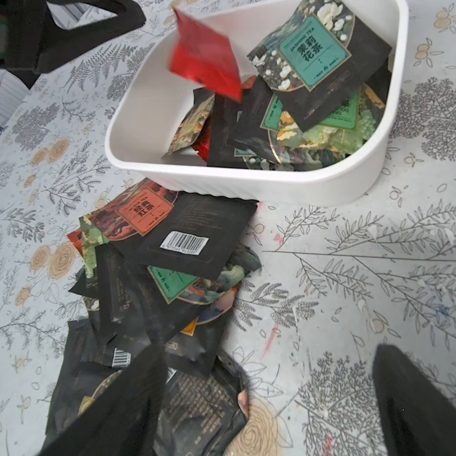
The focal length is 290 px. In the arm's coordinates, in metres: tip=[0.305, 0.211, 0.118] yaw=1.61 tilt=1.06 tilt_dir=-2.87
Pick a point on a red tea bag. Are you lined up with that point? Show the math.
Red tea bag: at (203, 58)
Where the gripper would land, going straight down: (336, 375)
Offset right in the picture ~ -0.065 m
Offset up in the picture ~ 0.199 m
Picture right, in the arm's axes = (cos(yaw), sin(yaw)) = (cos(1.61), sin(1.61)) = (-0.039, 0.999)
Picture up, in the arm's axes = (-sin(yaw), cos(yaw)) = (-0.999, -0.039)
Move = offset right * picture right + offset up * picture up = -0.065 * (-0.039, 0.999) + 0.199 * (-0.999, -0.039) = (-0.196, -0.073) m
New position = tip + move = (0.305, 0.211) + (-0.196, -0.073) = (0.109, 0.138) m
Length of the move = sqrt((-0.196)**2 + (-0.073)**2) = 0.209 m
Lined up (within 0.02 m)? 0.209 >= 0.02, so no
